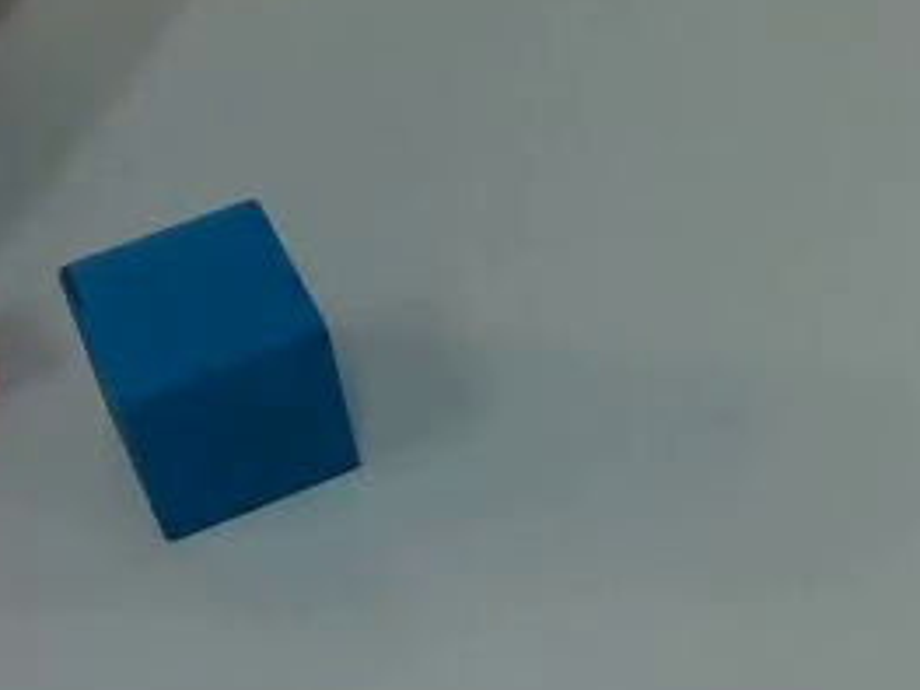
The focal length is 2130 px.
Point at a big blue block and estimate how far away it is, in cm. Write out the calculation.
Position in the image: (197, 316)
Edges: (163, 233), (270, 500)
Apparent size = √((270 - 163)² + (500 - 233)²) = 288 px
True size ≈ 6.6 cm
Depth = focal length · true size / apparent size = 2130 · 6.6 / 288 = 48.8 cm
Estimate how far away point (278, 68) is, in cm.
60.6
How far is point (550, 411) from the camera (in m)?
0.52
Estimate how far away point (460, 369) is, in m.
0.53
